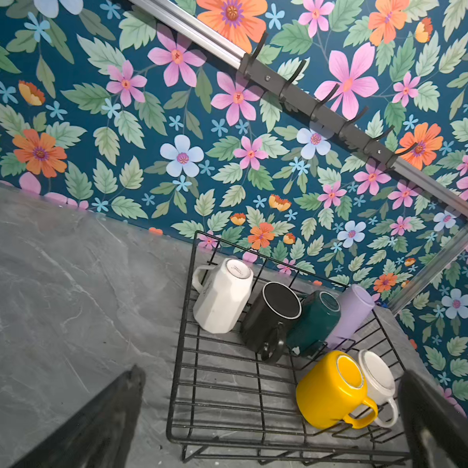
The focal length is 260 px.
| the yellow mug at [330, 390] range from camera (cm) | 39 |
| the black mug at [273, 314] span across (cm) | 8 |
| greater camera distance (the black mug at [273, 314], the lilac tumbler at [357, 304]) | lilac tumbler |
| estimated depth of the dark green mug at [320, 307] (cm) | 49 |
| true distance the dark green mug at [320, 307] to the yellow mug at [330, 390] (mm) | 132 |
